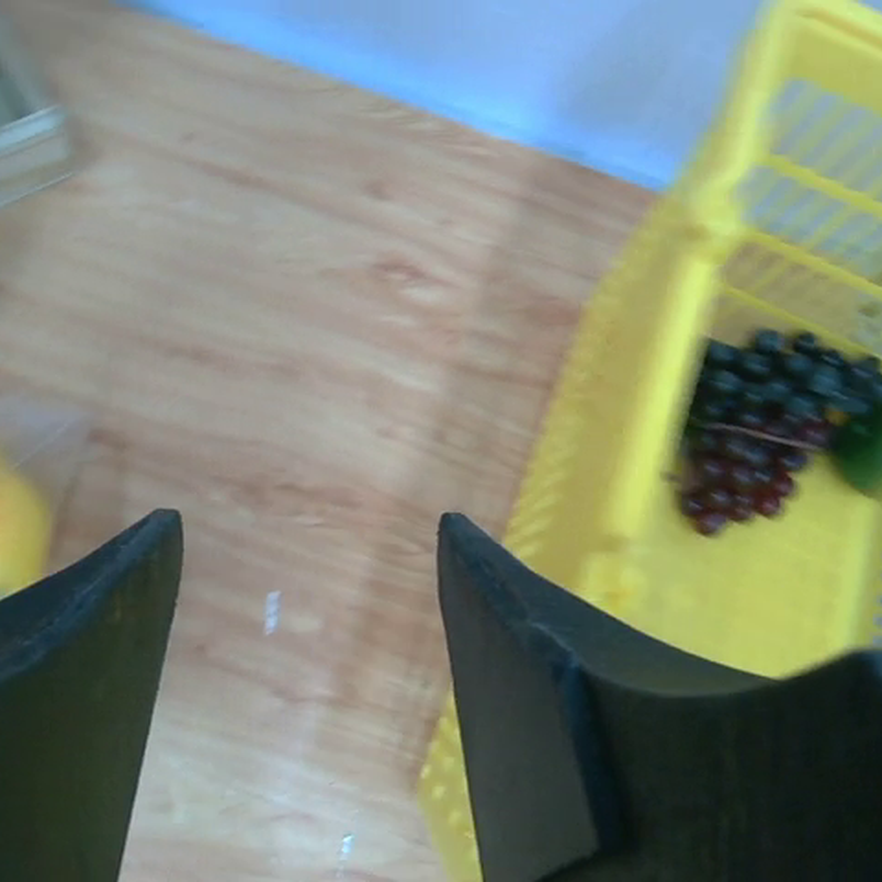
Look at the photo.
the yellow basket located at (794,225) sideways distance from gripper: Right: 27.9 cm
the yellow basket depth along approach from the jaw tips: 28.9 cm
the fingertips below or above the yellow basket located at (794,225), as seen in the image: Below
